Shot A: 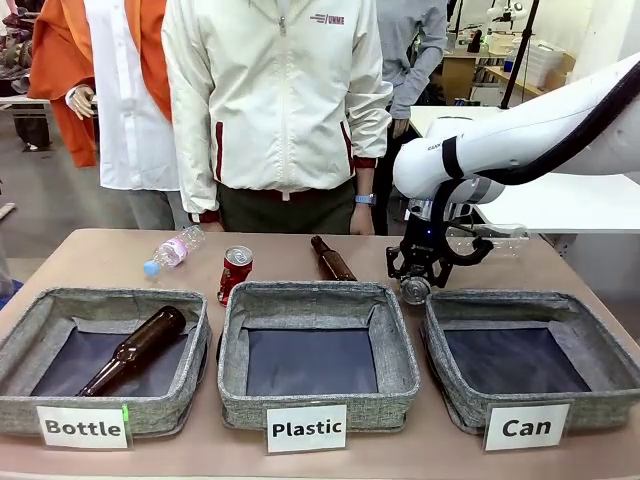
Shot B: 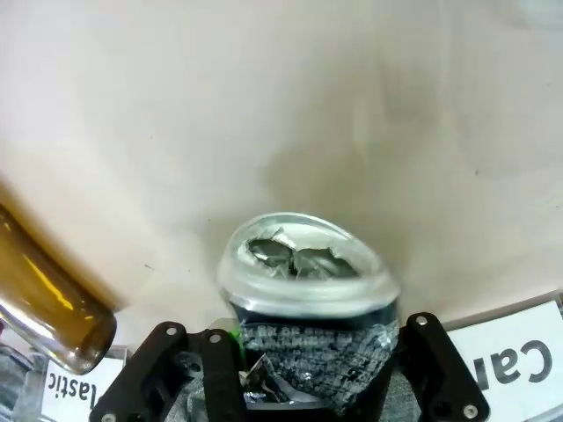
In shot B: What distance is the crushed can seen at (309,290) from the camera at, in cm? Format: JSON {"estimate_cm": 11.0}
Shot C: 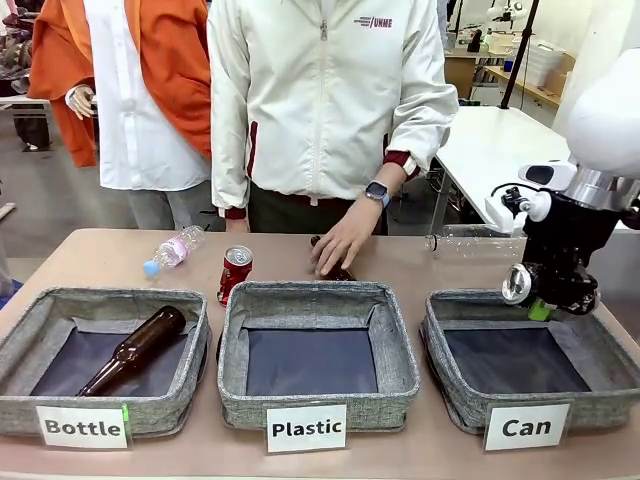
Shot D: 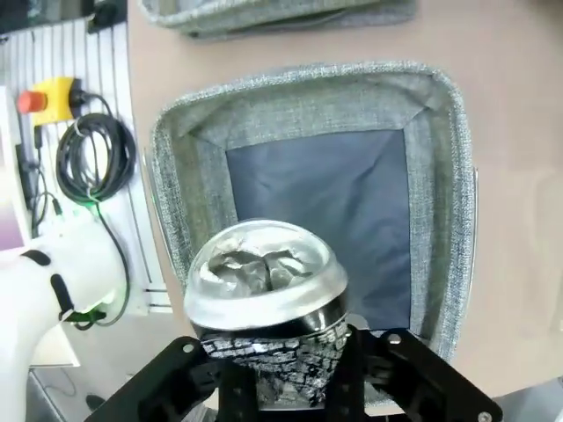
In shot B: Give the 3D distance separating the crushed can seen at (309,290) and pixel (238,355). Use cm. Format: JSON {"estimate_cm": 3.5}
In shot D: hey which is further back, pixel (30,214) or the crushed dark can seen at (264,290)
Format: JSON {"estimate": "pixel (30,214)"}
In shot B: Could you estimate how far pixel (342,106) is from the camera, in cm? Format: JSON {"estimate_cm": 10.8}
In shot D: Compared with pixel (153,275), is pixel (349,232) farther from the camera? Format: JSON {"estimate": false}
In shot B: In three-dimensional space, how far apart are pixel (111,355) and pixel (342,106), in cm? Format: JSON {"estimate_cm": 26.5}
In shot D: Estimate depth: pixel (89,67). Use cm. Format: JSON {"estimate_cm": 42.6}
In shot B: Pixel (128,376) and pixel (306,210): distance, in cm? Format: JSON {"estimate_cm": 9.5}
